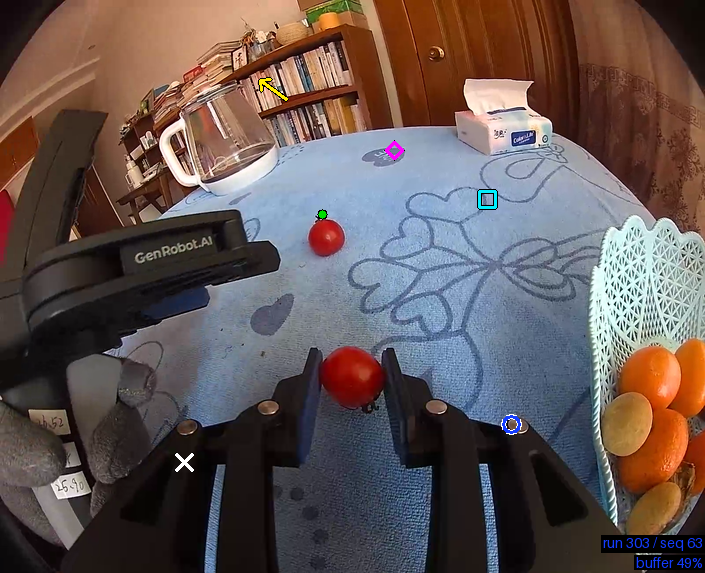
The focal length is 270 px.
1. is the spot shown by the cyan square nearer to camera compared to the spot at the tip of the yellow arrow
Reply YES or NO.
YES.
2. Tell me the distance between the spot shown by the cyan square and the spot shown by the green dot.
162 mm.
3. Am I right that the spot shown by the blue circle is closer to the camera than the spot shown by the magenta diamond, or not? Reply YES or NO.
YES.
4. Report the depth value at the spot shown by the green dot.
266 mm.
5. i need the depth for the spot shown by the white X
50 mm.
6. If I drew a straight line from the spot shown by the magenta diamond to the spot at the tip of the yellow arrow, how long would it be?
1111 mm.
